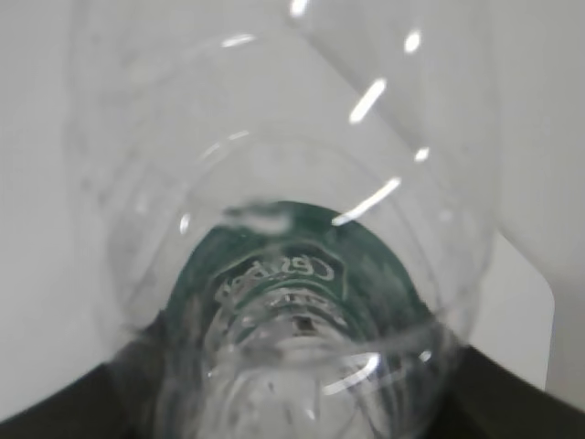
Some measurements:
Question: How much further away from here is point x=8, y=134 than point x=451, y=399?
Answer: 21.0cm.

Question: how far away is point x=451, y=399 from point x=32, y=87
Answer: 31.5cm.

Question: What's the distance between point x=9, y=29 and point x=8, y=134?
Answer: 7.9cm.

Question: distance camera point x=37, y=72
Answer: 29.9cm.

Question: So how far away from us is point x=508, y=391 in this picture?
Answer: 7.0cm.

